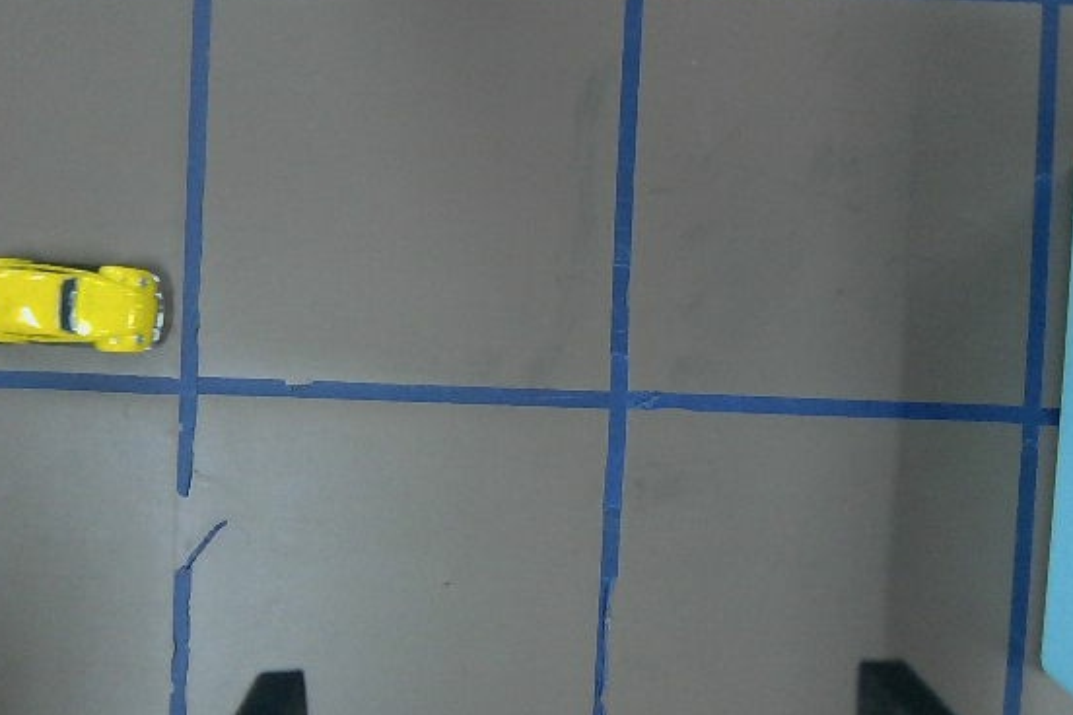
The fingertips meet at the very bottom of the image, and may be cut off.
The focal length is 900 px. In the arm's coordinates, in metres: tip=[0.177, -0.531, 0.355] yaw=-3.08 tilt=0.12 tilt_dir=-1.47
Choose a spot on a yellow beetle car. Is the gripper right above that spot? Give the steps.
Yellow beetle car: at (10, 300)
Going straight down, the gripper lands at: (537, 476)
Gap right in the picture ≈ -0.287 m
Gap up in the picture ≈ 0.106 m
Picture right, in the arm's axes = (cos(yaw), sin(yaw)) = (cos(-3.08), sin(-3.08)) = (-0.998, -0.062)
Picture up, in the arm's axes = (-sin(yaw), cos(yaw)) = (0.062, -0.998)
Move = gap right * picture right + gap up * picture up = -0.287 * (-0.998, -0.062) + 0.106 * (0.062, -0.998) = (0.293, -0.088) m
Target = tip + move = (0.177, -0.531) + (0.293, -0.088) = (0.470, -0.619) m
Distance to move = sqrt(0.293^2 + (-0.088)^2) = 0.306 m
Lined up (within 0.02 m)? 0.306 >= 0.02, so no
